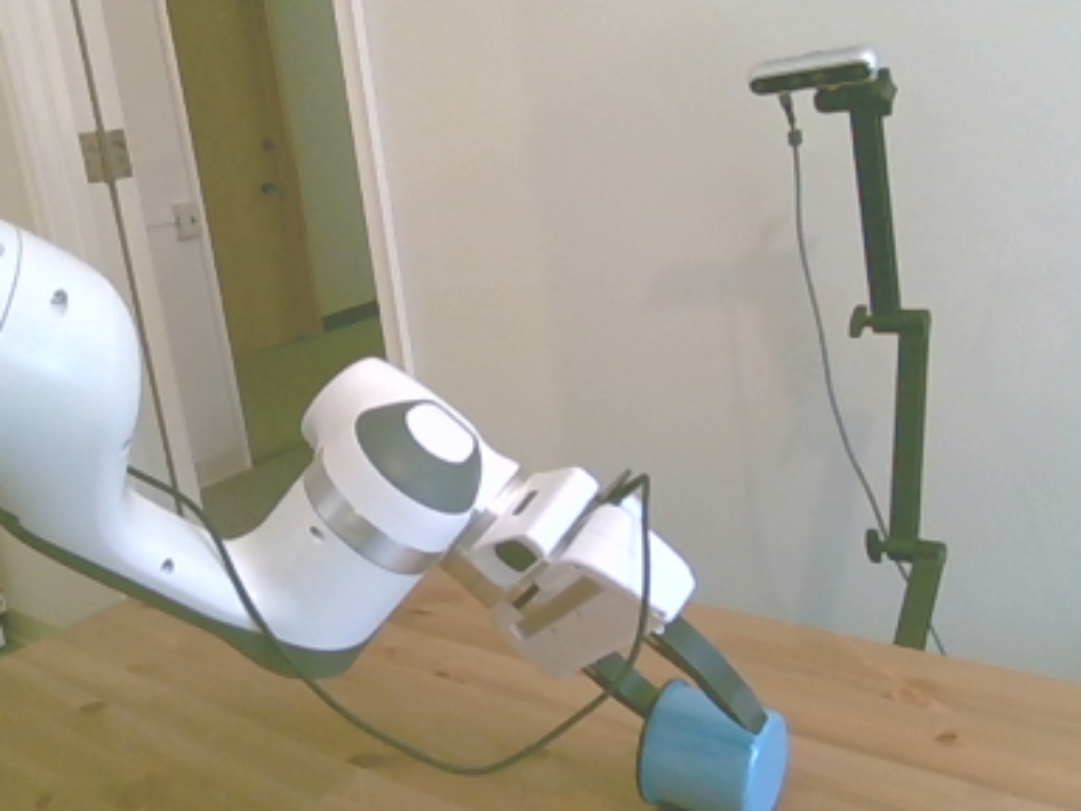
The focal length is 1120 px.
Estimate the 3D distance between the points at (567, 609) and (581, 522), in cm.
7.7
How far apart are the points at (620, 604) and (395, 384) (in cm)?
19.9
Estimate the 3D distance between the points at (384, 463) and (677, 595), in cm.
19.1
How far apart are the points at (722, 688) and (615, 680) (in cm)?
9.5
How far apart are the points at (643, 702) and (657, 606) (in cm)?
14.5
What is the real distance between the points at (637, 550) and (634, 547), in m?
0.002
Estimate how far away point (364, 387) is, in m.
0.710
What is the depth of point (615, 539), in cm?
66.3
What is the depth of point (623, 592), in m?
0.665
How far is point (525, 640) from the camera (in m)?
0.799
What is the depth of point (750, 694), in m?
0.700
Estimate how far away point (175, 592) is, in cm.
61.2
